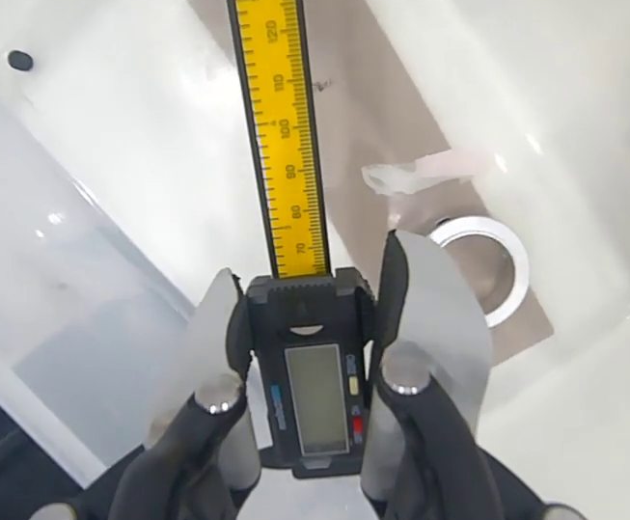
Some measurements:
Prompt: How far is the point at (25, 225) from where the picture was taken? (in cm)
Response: 18.3 cm.

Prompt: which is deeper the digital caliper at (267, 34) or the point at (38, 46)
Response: The point at (38, 46).

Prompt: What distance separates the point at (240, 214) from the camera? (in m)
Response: 0.207 m.

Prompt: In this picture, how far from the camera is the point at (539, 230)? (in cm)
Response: 20.1 cm.

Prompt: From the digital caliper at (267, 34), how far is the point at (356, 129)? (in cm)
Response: 10.0 cm.

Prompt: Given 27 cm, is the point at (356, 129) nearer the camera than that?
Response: Yep.

